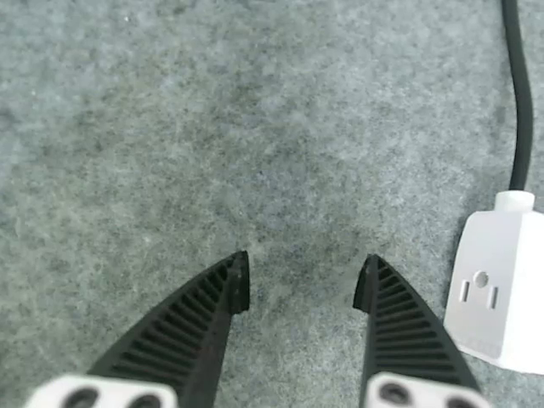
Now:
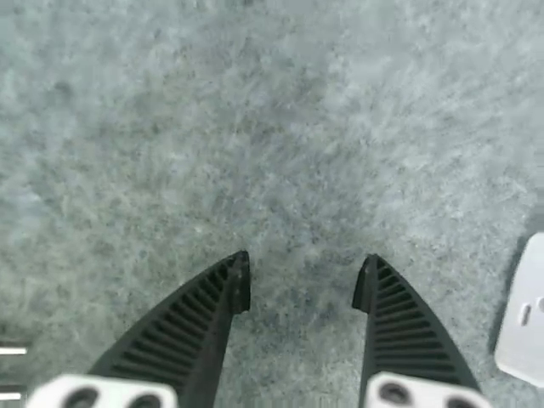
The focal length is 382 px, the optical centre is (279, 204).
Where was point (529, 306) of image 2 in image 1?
[467, 282]
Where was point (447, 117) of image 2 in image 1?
[382, 110]
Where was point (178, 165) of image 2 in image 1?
[124, 179]
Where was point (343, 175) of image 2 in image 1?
[287, 174]
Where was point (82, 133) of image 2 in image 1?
[27, 156]
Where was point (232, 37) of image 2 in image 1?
[167, 50]
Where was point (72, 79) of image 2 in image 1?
[12, 105]
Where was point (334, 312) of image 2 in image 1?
[288, 304]
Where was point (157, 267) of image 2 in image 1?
[113, 278]
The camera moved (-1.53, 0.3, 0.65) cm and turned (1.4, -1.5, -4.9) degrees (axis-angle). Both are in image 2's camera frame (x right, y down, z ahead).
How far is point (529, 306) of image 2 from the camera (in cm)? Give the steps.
In image 1: (467, 282)
Lens distortion: small
With the camera's turn undone = (467, 282) rotated by (-1.4, 1.5, 4.9) degrees = (473, 309)
Disparity in x = 473 - 529 = -56 px
Pixels from centre = 473 - 279 = 194 px
Depth = (focal length × move right - pixels from centre × move ahead) / disparity = (382 × (-1.53) - 194 × 0.65) / (-56) = (-584.46 - 126.1) / (-56) = -710.56 / (-56) = 12.7 cm
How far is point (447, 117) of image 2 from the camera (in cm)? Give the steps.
In image 1: (382, 110)
Lens distortion: small
With the camera's turn undone = (382, 110) rotated by (-1.4, 1.5, 4.9) degrees = (400, 129)
Disparity in x = 400 - 447 = -47 px
Pixels from centre = 400 - 279 = 121 px
Depth = (focal length × move right - pixels from centre × move ahead) / disparity = (382 × (-1.53) - 121 × 0.65) / (-47) = (-584.46 - 78.65) / (-47) = -663.11 / (-47) = 14.1 cm
